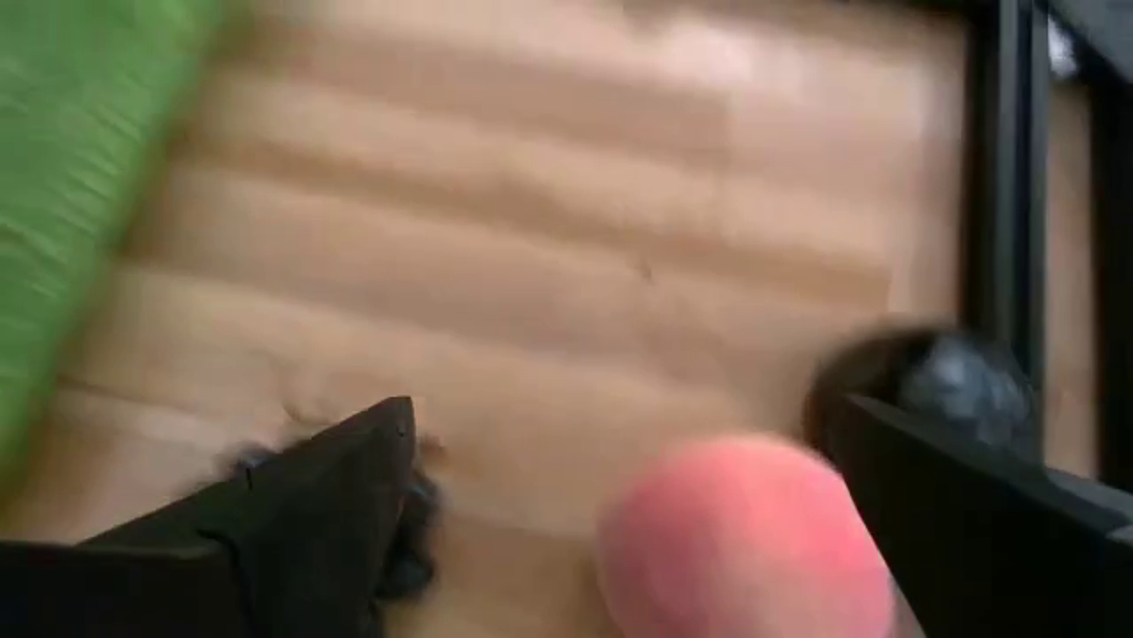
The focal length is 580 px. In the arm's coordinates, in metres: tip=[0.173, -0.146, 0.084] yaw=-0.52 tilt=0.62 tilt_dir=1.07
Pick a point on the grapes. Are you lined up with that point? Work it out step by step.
Grapes: pixel (411, 530)
Going straight down, the gripper lands at: (610, 443)
Offset right in the picture ≈ -0.067 m
Offset up in the picture ≈ -0.029 m
Picture right, in the arm's axes = (cos(yaw), sin(yaw)) = (cos(-0.52), sin(-0.52)) = (0.868, -0.497)
Picture up, in the arm's axes = (-sin(yaw), cos(yaw)) = (0.497, 0.868)
Move = offset right * picture right + offset up * picture up = -0.067 * (0.868, -0.497) + (-0.029) * (0.497, 0.868) = (-0.073, 0.008) m
Target = tip + move = (0.173, -0.146) + (-0.073, 0.008) = (0.100, -0.138) m
Distance to move = sqrt((-0.073)^2 + 0.008^2) = 0.073 m
Lined up (within 0.02 m)? 0.073 >= 0.02, so no
